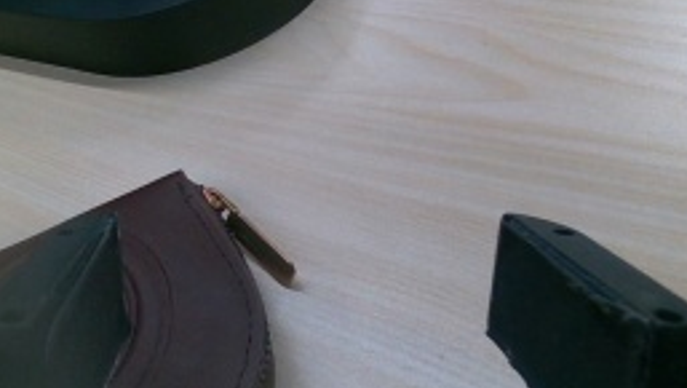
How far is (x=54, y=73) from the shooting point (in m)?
0.243

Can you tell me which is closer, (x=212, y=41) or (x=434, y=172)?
(x=434, y=172)

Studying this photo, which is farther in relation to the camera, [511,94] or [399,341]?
[511,94]

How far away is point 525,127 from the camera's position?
19.1cm

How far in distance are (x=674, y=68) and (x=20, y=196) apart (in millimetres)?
225

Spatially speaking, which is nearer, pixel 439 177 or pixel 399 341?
pixel 399 341

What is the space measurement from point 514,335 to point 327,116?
0.405 ft

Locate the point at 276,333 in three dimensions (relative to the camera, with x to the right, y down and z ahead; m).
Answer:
(-0.019, 0.039, 0.159)

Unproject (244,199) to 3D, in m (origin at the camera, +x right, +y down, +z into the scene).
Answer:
(-0.032, 0.002, 0.188)

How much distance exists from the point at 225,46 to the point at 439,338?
5.56 inches

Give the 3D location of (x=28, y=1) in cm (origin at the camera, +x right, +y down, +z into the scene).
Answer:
(-16.3, -10.0, 28.2)

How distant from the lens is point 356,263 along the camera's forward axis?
0.169 m

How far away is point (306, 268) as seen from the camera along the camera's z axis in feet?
0.557

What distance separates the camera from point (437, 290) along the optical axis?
161 millimetres

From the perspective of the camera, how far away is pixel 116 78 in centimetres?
23.5

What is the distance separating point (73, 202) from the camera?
0.197 m

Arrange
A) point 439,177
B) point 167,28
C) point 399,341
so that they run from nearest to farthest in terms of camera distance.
point 399,341 < point 439,177 < point 167,28

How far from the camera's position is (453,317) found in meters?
0.156

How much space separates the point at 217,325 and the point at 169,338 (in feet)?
0.039

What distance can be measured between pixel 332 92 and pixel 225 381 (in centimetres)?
11.7

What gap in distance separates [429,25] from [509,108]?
51 mm

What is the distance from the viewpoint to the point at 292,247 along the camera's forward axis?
175mm

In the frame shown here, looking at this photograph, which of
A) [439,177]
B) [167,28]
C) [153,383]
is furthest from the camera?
[167,28]
